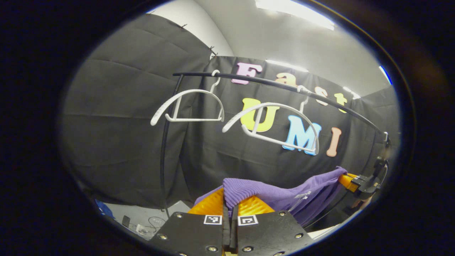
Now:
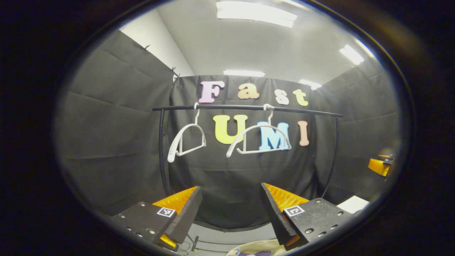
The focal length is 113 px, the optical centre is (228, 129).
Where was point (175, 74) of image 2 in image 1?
[212, 53]
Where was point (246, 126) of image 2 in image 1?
[276, 116]
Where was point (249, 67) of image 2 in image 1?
[294, 60]
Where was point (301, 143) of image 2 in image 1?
[328, 152]
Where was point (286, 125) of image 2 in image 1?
[319, 127]
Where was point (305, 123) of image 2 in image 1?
[339, 131]
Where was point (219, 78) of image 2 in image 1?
[257, 63]
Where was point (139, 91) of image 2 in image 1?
[170, 62]
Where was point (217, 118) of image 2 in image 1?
[247, 100]
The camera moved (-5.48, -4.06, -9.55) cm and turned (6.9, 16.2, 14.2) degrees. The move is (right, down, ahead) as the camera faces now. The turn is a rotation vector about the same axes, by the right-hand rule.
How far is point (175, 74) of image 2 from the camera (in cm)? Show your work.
Same point in image 1: (212, 53)
Lens distortion: too large to triangulate
Depth by eye ~ 121.8 cm
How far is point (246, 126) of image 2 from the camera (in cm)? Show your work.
Same point in image 1: (276, 116)
Lens distortion: small
Corrected for the turn = (276, 116) rotated by (-6.9, -16.2, -14.2) degrees = (239, 123)
Parallax in x = 239 - 246 = -7 px, too small to triangulate
Depth by eye ~ 105.9 cm
